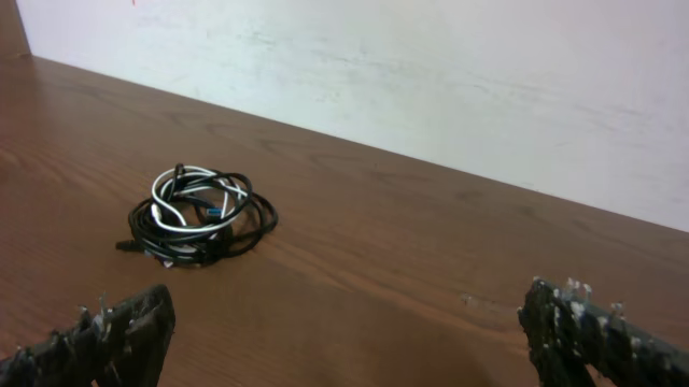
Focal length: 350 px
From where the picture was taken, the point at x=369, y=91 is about 60 cm away.
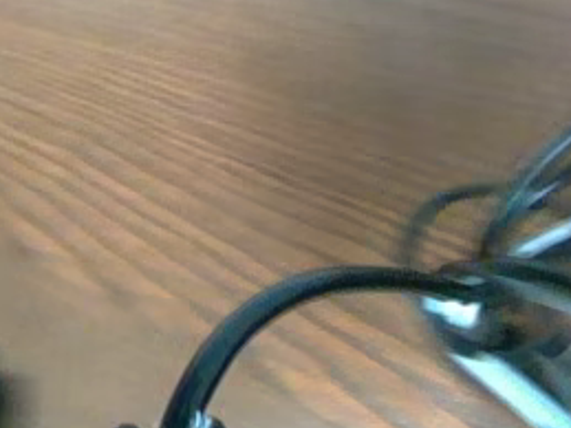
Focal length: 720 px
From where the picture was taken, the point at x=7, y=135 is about 44 cm away.
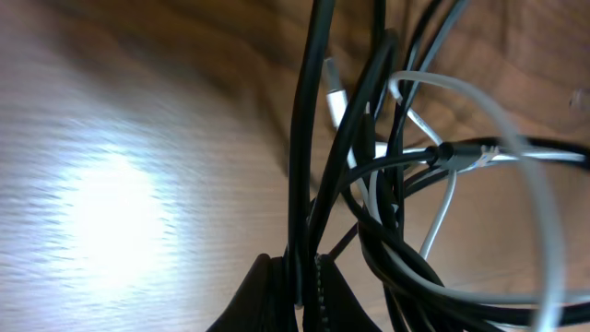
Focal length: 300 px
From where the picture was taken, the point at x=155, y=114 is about 11 cm away.
